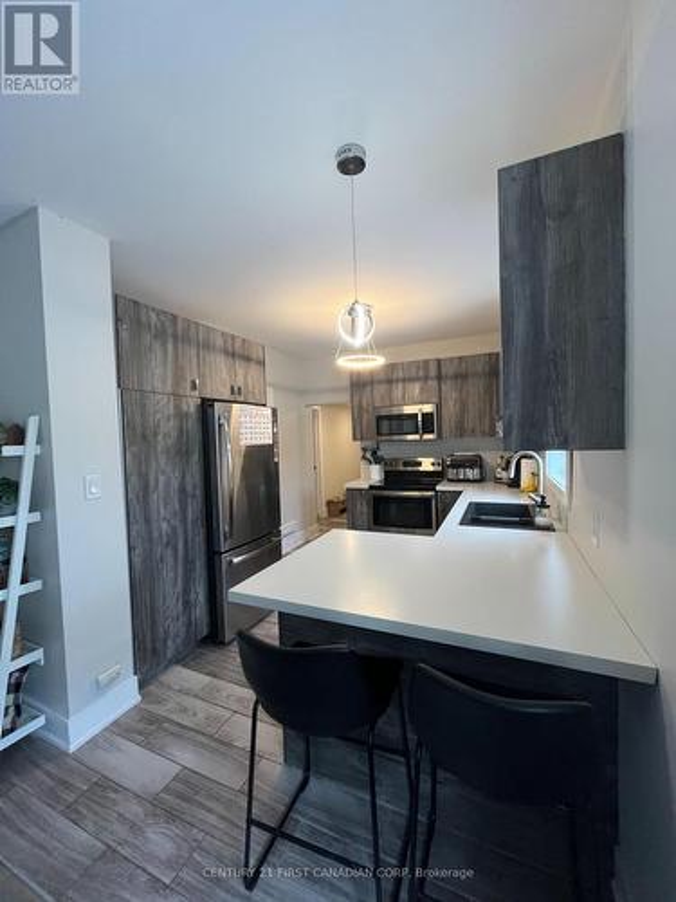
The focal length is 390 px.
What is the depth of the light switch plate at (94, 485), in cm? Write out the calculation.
Edge pixels: (92, 473), (93, 500)
Physical size ≈ 14.2 cm
Size in the image = sqrt((93 - 92)^2 + (500 - 473)^2) = 27 px
Distance from the camera = focal length * physical size / size in the image = 390 * 14.2 / 27 = 205.1 cm
